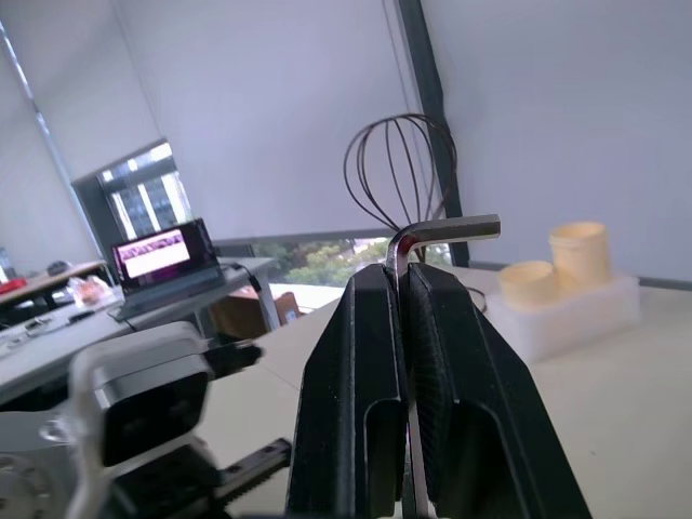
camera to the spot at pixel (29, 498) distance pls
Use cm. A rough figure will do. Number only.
18
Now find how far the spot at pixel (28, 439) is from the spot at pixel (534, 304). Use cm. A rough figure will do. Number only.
44
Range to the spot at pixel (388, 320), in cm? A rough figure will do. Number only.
7
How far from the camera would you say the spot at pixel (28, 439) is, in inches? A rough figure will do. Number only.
8
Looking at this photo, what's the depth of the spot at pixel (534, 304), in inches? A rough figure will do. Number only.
18
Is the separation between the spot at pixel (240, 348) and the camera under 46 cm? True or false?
true
